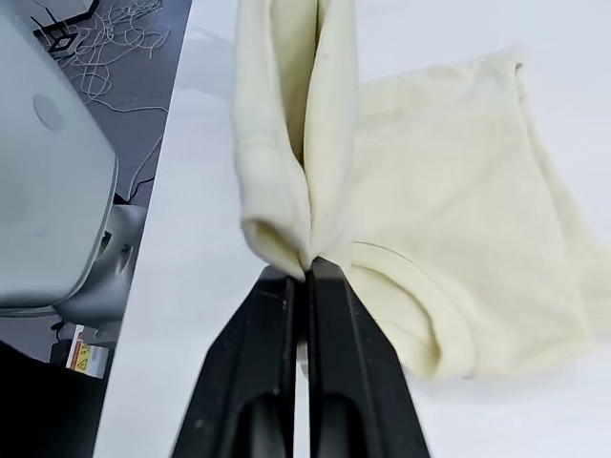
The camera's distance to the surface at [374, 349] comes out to 6cm.
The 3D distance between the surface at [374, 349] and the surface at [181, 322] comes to 18cm.
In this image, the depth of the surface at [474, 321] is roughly 17cm.
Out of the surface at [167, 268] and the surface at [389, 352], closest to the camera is the surface at [389, 352].
